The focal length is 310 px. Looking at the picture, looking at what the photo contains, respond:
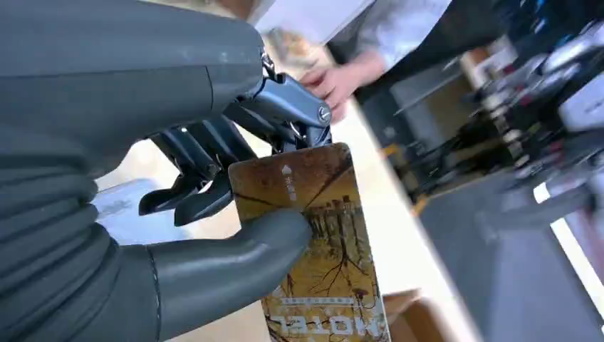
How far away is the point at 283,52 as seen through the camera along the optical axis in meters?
0.46

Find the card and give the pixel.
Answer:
(320, 242)

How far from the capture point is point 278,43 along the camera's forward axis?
454mm
